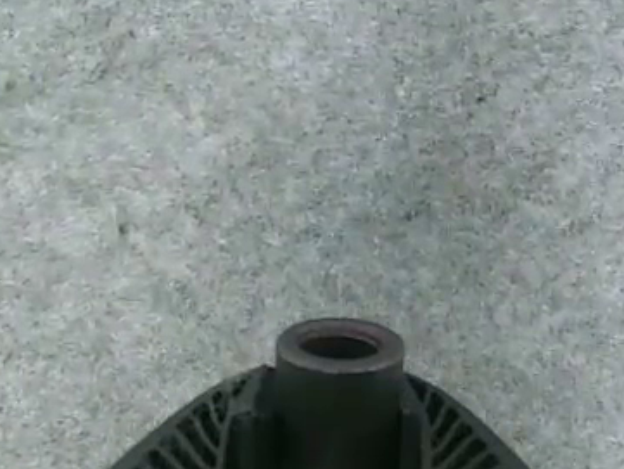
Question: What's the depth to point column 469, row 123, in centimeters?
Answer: 29.9 centimeters

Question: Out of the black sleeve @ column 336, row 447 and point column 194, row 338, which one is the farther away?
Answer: Point column 194, row 338

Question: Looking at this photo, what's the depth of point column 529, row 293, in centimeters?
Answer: 27.6 centimeters

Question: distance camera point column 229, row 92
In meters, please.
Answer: 0.314 meters

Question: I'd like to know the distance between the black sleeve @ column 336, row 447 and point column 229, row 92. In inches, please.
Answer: 8.4 inches

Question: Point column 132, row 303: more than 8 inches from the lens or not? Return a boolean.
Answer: True

